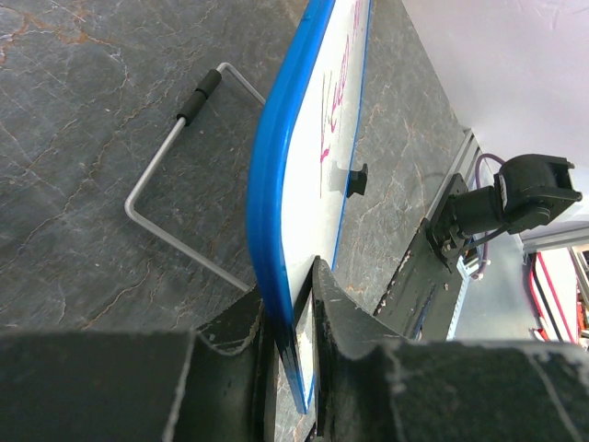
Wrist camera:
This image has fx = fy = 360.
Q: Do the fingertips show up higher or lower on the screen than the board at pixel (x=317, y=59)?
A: lower
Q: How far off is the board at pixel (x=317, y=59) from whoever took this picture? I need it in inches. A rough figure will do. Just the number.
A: 3
